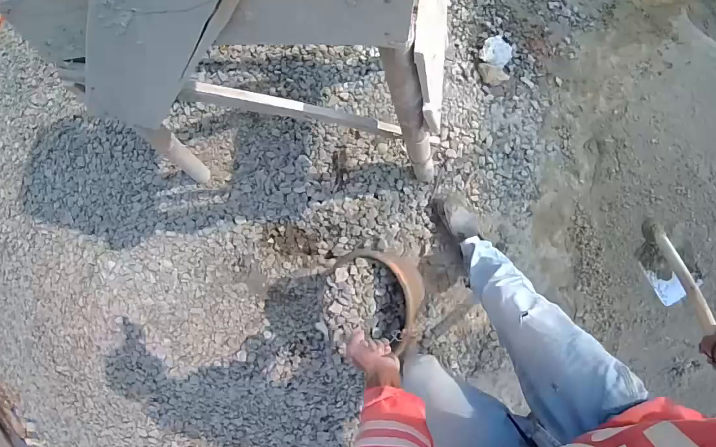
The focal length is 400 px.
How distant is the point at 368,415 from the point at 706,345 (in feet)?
1.880

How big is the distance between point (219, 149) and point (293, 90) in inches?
13.47

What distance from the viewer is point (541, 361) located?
0.602 m

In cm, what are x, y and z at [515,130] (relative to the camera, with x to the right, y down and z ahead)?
(56.4, -32.9, 132.1)

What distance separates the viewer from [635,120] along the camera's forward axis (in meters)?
1.156

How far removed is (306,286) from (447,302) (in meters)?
0.478

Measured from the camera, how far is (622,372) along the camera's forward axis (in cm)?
48.3

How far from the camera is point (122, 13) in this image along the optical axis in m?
0.355

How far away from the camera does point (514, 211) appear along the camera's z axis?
1318mm

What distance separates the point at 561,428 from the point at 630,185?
1.034 meters

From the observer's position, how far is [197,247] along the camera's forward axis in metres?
1.314

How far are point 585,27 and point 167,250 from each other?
1.849 metres

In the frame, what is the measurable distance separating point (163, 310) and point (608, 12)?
2150mm

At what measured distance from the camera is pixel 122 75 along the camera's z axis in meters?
0.521

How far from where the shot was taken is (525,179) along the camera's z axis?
131.4 centimetres

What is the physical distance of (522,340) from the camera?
0.677m

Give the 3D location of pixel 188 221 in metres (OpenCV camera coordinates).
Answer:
(-0.603, 0.008, 1.316)

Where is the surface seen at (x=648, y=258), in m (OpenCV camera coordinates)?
(0.809, 0.128, 0.908)
